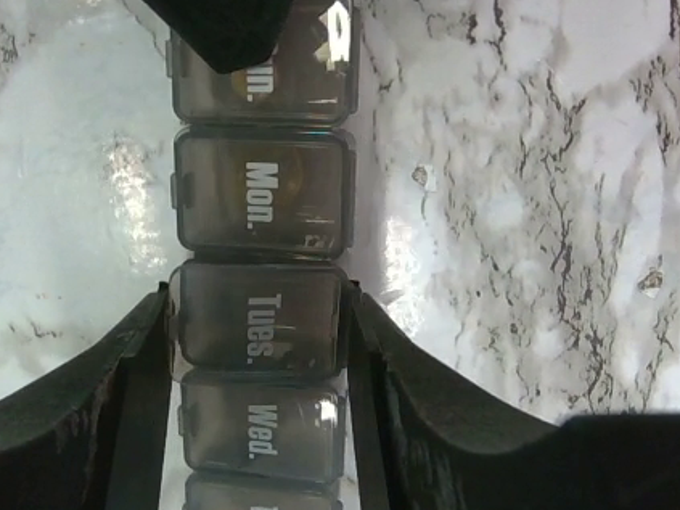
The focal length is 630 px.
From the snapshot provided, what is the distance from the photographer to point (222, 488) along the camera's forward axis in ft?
0.509

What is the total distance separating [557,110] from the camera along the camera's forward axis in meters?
0.158

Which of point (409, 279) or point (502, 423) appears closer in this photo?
point (502, 423)

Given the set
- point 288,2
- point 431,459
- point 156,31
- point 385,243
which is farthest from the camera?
point 385,243

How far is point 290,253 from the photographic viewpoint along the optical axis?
13.8cm

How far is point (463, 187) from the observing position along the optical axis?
0.164 meters

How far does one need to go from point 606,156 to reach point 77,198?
0.135 metres

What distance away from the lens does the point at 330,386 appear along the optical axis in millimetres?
149

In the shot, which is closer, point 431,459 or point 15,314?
point 431,459

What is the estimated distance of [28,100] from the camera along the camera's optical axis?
0.148 m

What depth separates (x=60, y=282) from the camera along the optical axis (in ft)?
0.542

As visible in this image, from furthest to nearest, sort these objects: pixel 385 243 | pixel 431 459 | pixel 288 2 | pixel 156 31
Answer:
pixel 385 243, pixel 156 31, pixel 288 2, pixel 431 459

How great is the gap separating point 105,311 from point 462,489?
13.5 cm

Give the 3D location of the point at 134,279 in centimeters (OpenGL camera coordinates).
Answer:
(-5.5, -0.6, -16.6)

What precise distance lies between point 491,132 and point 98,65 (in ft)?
0.321

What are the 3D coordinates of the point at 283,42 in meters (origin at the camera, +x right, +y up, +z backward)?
(-0.011, 0.042, -0.124)

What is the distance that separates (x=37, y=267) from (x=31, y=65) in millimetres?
53

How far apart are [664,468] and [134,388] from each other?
0.086 meters

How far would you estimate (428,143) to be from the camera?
0.159 meters

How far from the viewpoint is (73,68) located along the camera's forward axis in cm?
14.7

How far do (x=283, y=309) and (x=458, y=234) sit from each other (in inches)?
2.15

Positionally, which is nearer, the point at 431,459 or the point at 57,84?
the point at 431,459

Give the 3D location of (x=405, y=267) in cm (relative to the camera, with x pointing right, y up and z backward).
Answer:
(1.7, -0.3, -17.0)
